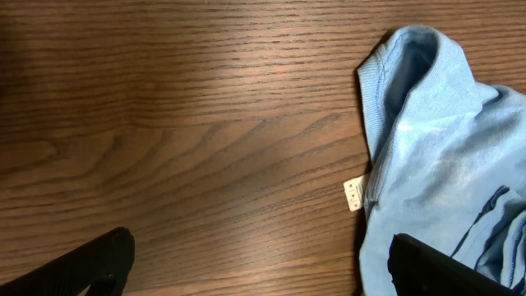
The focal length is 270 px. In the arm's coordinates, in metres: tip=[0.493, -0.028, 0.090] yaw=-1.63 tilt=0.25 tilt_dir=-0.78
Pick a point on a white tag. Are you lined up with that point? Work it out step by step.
White tag: pixel (355, 186)
Going straight down, the gripper lands at: (239, 161)
Gap right in the picture ≈ 0.090 m
Gap up in the picture ≈ -0.024 m
Picture right, in the arm's axes = (cos(yaw), sin(yaw)) = (cos(-1.63), sin(-1.63)) = (-0.059, -0.998)
Picture up, in the arm's axes = (-sin(yaw), cos(yaw)) = (0.998, -0.059)
Move = gap right * picture right + gap up * picture up = 0.090 * (-0.059, -0.998) + (-0.024) * (0.998, -0.059) = (-0.029, -0.088) m
Goal = tip + move = (0.493, -0.028) + (-0.029, -0.088) = (0.464, -0.116) m
Length of the move = sqrt((-0.029)^2 + (-0.088)^2) = 0.093 m
Lined up (within 0.02 m)? 0.093 >= 0.02, so no
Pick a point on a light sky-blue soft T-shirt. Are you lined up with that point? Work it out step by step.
Light sky-blue soft T-shirt: pixel (446, 122)
Going straight down, the gripper lands at: (239, 161)
Gap right in the picture ≈ 0.145 m
Gap up in the picture ≈ 0.029 m
Picture right, in the arm's axes = (cos(yaw), sin(yaw)) = (cos(-1.63), sin(-1.63)) = (-0.059, -0.998)
Picture up, in the arm's axes = (-sin(yaw), cos(yaw)) = (0.998, -0.059)
Move = gap right * picture right + gap up * picture up = 0.145 * (-0.059, -0.998) + 0.029 * (0.998, -0.059) = (0.020, -0.146) m
Goal = tip + move = (0.493, -0.028) + (0.020, -0.146) = (0.513, -0.174) m
Length of the move = sqrt(0.020^2 + (-0.146)^2) = 0.147 m
Lined up (within 0.02 m)? 0.147 >= 0.02, so no
